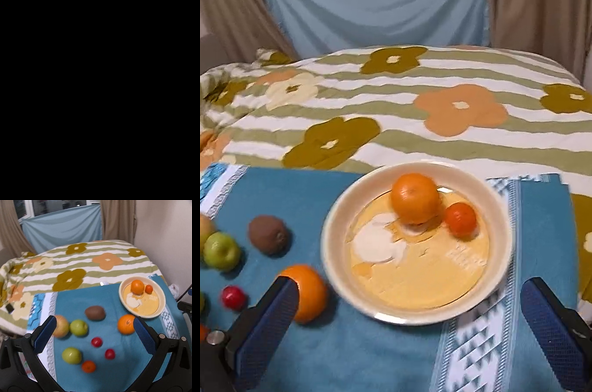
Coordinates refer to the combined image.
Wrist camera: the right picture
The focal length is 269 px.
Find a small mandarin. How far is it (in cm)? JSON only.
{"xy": [461, 219], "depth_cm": 27.7}
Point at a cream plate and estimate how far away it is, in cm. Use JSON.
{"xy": [499, 256], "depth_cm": 25.3}
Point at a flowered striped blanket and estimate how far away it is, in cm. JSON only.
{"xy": [408, 116], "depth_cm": 76.4}
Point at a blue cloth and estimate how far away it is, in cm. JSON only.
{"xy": [363, 387], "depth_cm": 21.0}
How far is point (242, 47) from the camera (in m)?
1.32
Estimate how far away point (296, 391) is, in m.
0.21
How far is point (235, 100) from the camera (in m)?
0.99
